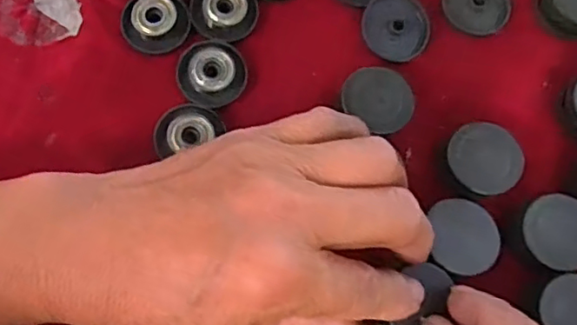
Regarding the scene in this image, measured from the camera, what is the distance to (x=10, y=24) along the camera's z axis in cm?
27.1

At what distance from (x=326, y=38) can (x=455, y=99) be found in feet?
0.230

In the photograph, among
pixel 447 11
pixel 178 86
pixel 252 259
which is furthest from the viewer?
pixel 447 11

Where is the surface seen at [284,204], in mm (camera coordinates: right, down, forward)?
(-2, 14, 195)

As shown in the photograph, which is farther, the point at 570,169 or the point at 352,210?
the point at 570,169

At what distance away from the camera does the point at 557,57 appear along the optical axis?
316mm

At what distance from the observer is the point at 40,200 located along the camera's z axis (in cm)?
20.3

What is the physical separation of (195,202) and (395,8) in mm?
157

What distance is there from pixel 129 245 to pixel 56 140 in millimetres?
93

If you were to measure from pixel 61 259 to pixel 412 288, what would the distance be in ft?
0.443

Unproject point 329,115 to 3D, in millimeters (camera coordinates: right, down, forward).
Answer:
(15, -19, 233)

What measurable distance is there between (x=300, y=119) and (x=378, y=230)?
0.052 meters

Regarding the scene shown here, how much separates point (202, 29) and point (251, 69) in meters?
0.031

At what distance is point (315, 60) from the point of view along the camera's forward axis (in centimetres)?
29.7

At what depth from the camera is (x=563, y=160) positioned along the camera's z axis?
0.297m

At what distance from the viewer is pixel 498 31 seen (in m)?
0.317

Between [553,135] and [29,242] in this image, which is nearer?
[29,242]

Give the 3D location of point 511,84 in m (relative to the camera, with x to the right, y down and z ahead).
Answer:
(0.107, -0.039, 0.310)

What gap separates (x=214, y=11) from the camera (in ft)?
0.931

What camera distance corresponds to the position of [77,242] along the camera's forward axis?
7.67 inches

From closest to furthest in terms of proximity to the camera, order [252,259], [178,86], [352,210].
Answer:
[252,259] < [352,210] < [178,86]

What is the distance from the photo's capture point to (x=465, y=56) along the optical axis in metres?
0.312

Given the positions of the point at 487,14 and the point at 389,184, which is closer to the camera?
the point at 389,184
